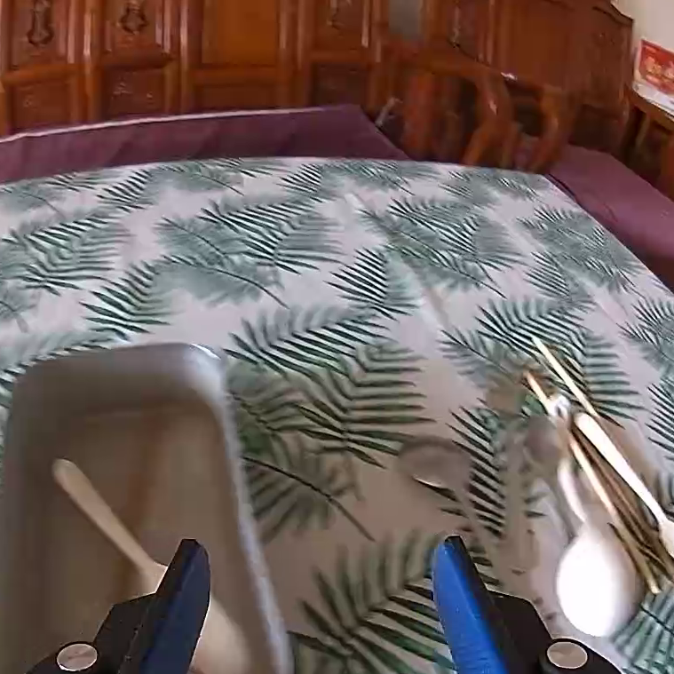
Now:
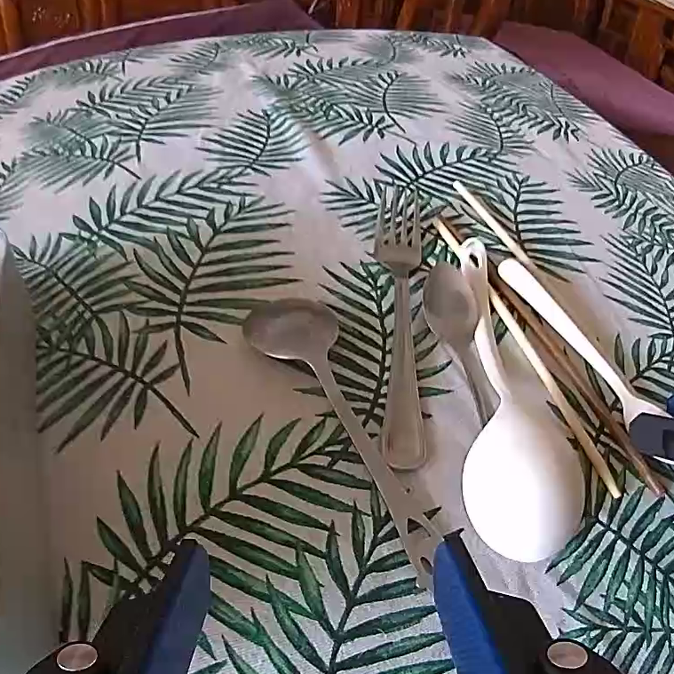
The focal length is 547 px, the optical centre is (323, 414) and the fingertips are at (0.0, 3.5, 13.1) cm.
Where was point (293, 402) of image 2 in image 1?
[439, 518]
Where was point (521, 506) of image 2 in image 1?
[597, 597]
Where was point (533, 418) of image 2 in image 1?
[602, 535]
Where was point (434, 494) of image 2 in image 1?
[538, 588]
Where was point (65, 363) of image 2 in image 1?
[254, 471]
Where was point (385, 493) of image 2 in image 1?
[508, 587]
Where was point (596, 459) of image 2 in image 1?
[642, 565]
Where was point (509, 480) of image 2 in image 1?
[590, 580]
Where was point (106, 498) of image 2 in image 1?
[305, 584]
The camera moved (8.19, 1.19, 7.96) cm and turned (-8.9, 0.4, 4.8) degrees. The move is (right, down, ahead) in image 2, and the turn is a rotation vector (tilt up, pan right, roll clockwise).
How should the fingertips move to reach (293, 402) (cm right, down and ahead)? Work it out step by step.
Match in image 1: (439, 518)
Lens distortion: small
With the camera's turn undone = (439, 518) rotated by (8.9, -0.4, -4.8) degrees = (438, 422)
Disparity in x = 438 - 293 = 145 px
Pixels from centre = 438 - 323 = 115 px
Depth = (focal length * move right - pixels from centre * move ahead) / disparity = (547 * 8.19 - 115 * 7.96) / 145 = (4479.93 - 915.4) / 145 = 3564.53 / 145 = 24.6 cm
Right of the camera = (x - centre x) * depth / focal length = (293 - 323) * 24.6 / 547 = -1.3 cm
Down from the camera = (y - centre y) * depth / focal length = (402 - 414) * 24.6 / 547 = -0.5 cm
From the fingertips = (right, down, depth) - fingertips = (-1.3, -0.5, 24.6) - (0.0, 3.5, 13.1) = (-1.3, -4.0, 11.5) cm
Between the fingers? no
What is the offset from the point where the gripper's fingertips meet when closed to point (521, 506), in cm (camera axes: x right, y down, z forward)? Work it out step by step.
Match in image 1: (597, 597)
Lens distortion: too large to triangulate
Depth ≈ 19.9 cm
Right of the camera ≈ 7.6 cm
Down from the camera ≈ 3.5 cm
From the fingertips = (right, down, depth) - fingertips = (7.6, 3.5, 19.9) - (0.0, 3.5, 13.1) = (7.6, 0.0, 6.8) cm
Between the fingers? no
